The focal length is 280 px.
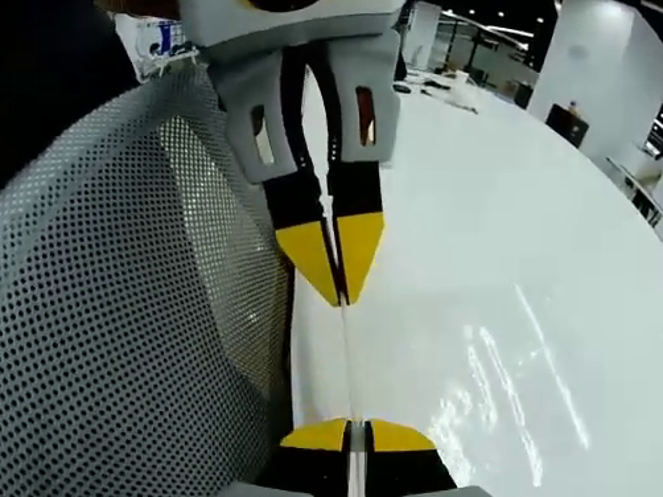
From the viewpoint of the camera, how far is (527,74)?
3.198 metres

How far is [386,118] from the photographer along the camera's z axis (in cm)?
9.9

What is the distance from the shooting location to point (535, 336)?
0.601ft

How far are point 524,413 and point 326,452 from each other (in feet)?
0.539

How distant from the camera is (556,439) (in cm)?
11.7

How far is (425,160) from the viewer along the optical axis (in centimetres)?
37.8

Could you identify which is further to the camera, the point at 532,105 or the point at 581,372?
the point at 532,105

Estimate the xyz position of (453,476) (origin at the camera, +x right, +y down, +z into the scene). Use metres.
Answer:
(0.070, 0.133, 0.111)

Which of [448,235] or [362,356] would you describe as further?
[448,235]

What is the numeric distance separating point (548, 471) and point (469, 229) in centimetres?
24.7

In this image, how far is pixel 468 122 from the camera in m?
0.599

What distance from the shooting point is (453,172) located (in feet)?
1.195

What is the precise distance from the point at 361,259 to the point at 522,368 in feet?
0.530

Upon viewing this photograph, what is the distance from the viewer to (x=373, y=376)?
0.159 metres

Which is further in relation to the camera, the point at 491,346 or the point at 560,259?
the point at 560,259

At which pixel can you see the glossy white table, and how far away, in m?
(539, 329), 0.188 m

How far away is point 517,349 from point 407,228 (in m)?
0.150

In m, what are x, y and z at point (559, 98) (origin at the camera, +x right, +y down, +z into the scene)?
(2.096, -1.559, 1.707)
